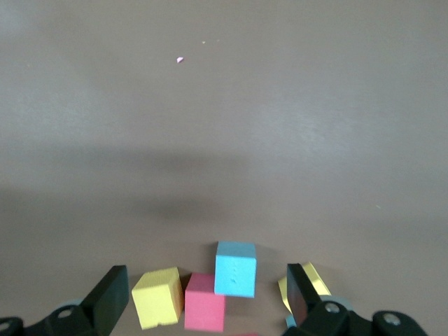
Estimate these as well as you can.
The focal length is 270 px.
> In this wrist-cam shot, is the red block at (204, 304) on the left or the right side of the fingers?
left
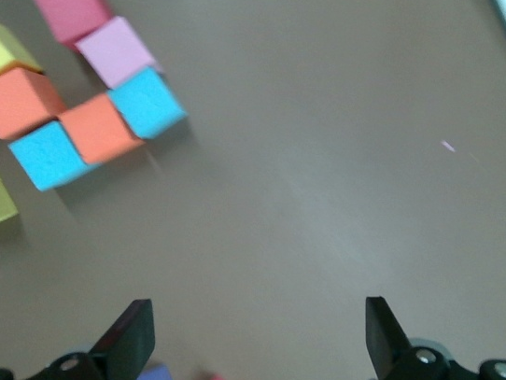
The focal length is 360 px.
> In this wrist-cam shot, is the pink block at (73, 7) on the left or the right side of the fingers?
left
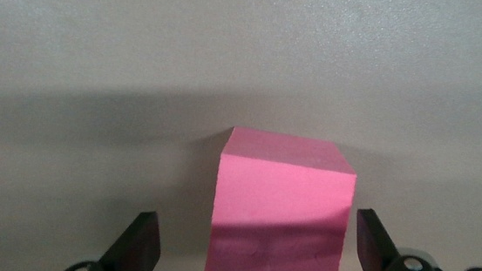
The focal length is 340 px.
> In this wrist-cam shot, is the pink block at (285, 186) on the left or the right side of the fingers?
right
